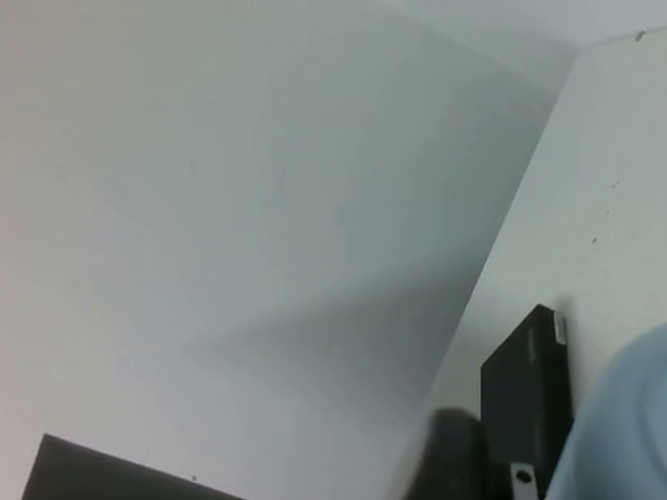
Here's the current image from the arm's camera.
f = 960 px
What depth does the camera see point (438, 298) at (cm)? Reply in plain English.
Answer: Seen from the camera, point (438, 298) lies at a depth of 127.3 centimeters.
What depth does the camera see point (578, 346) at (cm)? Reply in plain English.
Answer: Point (578, 346) has a depth from the camera of 83.9 centimeters.
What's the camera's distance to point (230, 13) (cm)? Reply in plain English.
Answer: Point (230, 13) lies at roughly 116.2 centimeters from the camera.
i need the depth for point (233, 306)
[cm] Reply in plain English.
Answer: The z-distance from the camera to point (233, 306) is 120.3 centimeters.
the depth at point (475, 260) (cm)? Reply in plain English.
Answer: The camera is separated from point (475, 260) by 128.3 centimeters.
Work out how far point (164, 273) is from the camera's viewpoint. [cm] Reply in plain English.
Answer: Measured from the camera, point (164, 273) is 117.5 centimeters away.
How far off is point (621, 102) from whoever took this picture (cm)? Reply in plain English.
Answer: Point (621, 102) is at a depth of 98.8 centimeters.
